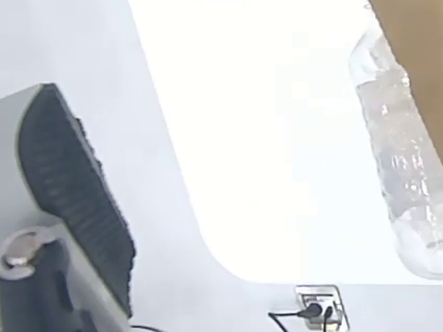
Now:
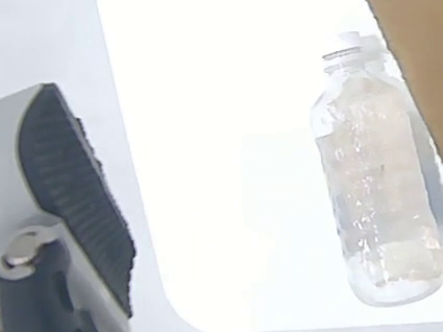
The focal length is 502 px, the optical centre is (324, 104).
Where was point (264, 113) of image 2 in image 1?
[297, 55]
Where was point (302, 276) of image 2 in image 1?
[344, 232]
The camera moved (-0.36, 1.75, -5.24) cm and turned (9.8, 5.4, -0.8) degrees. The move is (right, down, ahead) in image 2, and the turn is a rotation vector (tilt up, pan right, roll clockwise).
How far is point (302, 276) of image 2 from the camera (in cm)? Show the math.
In image 1: (344, 232)
Lens distortion: small
Without the rotation = (344, 232) rotated by (-9.8, -5.4, 0.8) degrees = (294, 329)
Shift in y = 329 - 276 = 53 px
Pixels from centre = 329 - 104 = 225 px
Depth = (focal length × move down - pixels from centre × move ahead) / shift = (502 × 1.75 - 225 × (-5.24)) / 53 = (878.5 - (-1179)) / 53 = 2057.5 / 53 = 38.8 cm
